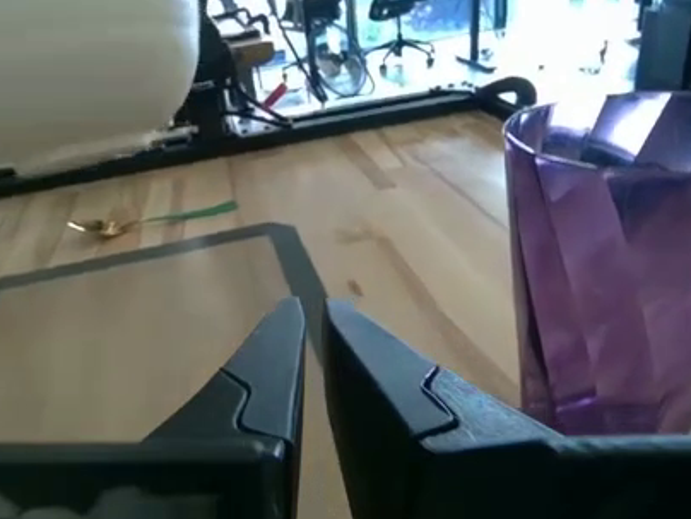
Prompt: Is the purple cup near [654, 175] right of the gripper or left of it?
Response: Right, I think.

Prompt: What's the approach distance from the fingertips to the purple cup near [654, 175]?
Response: I'd say 56 millimetres.

